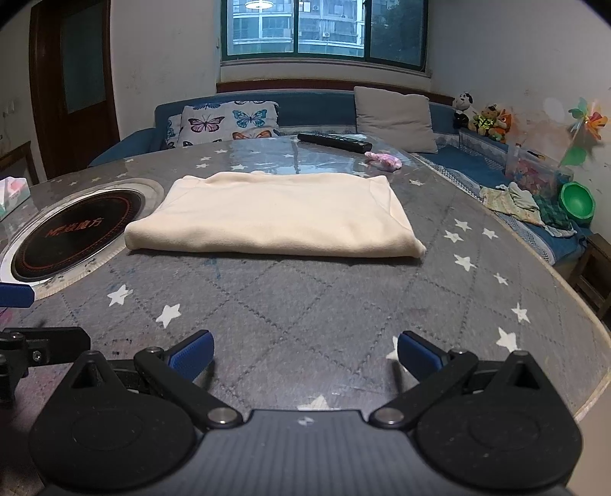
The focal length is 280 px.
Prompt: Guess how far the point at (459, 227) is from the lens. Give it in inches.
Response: 11.5 inches

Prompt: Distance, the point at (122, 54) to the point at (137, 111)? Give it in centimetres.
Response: 49.9 centimetres

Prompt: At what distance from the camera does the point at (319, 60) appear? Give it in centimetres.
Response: 204.5 centimetres

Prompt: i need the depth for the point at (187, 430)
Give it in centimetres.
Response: 4.8 centimetres

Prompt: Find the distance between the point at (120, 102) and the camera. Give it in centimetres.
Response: 148.9 centimetres

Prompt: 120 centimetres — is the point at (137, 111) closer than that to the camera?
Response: no

